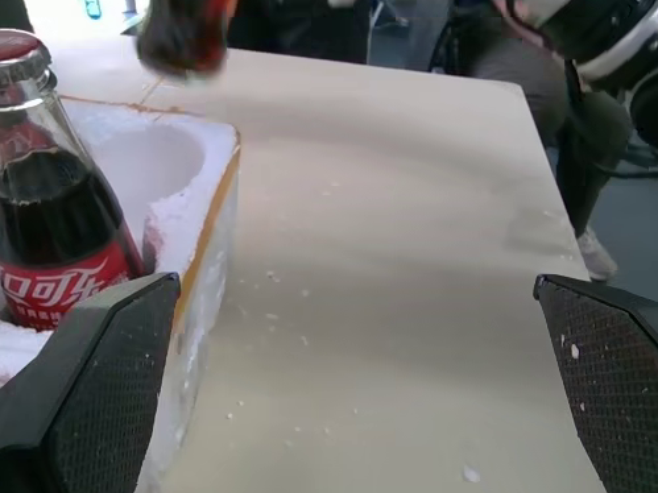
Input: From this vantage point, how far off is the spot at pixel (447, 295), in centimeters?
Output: 35.1cm
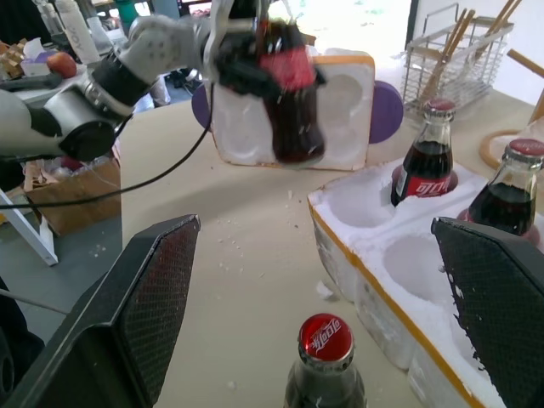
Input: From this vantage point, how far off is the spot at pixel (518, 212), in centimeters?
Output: 25.8cm
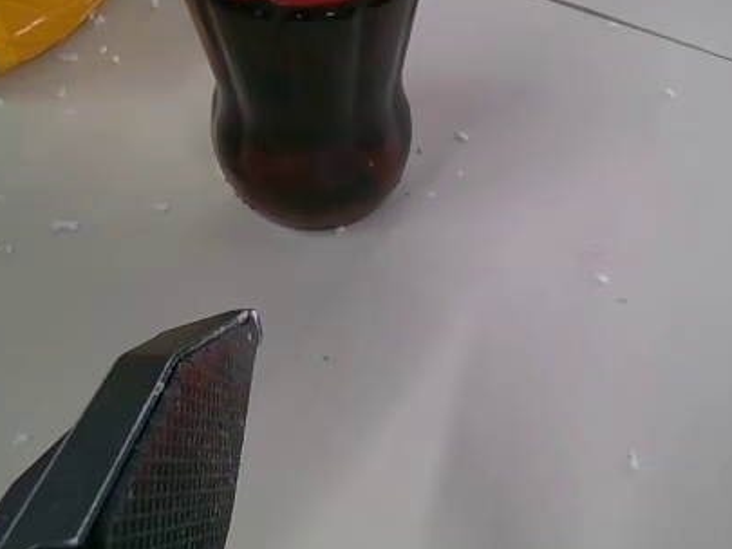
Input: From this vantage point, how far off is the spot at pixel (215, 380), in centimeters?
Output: 8.4cm
